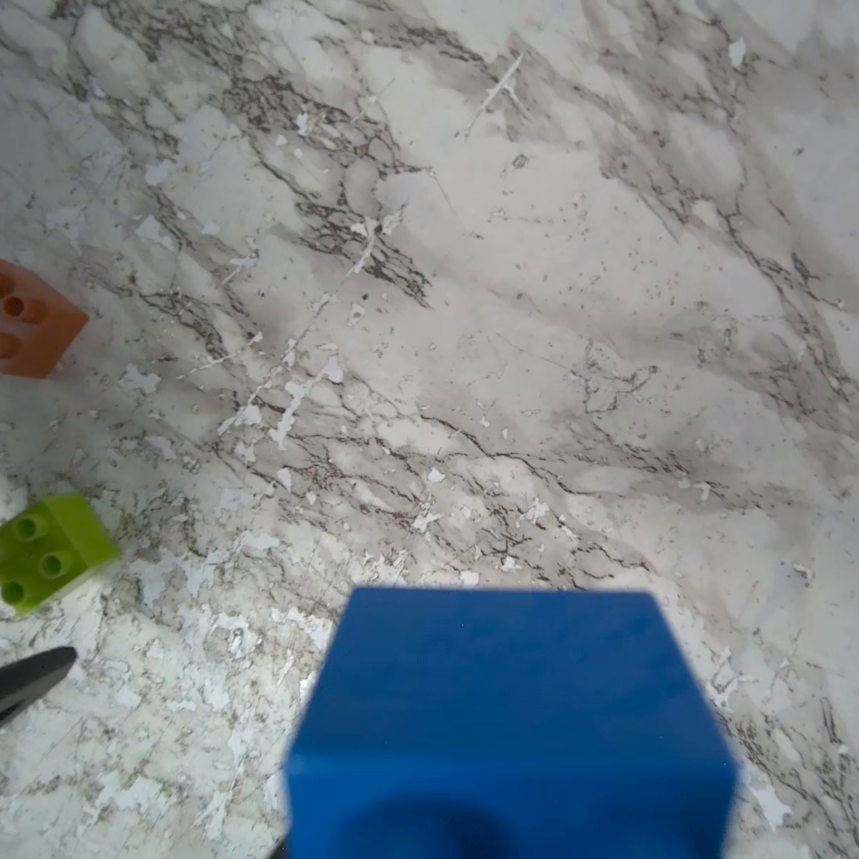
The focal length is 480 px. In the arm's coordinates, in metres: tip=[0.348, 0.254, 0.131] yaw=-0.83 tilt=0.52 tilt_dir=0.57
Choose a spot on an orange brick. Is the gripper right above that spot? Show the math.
Orange brick: pixel (10, 316)
Where the gripper would land: (454, 561)
Error right in the picture ≈ -0.171 m
Error up in the picture ≈ 0.093 m
Picture right, in the arm's axes = (cos(yaw), sin(yaw)) = (cos(-0.83), sin(-0.83)) = (0.675, -0.738)
Picture up, in the arm's axes = (-sin(yaw), cos(yaw)) = (0.738, 0.675)
Move = error right × picture right + error up × picture up = -0.171 × (0.675, -0.738) + 0.093 × (0.738, 0.675) = (-0.047, 0.189) m
New position = tip + move = (0.348, 0.254) + (-0.047, 0.189) = (0.301, 0.443) m
Distance to move = √((-0.047)² + 0.189²) = 0.195 m
Lined up (within 0.02 m)? 0.195 ≥ 0.02, so no
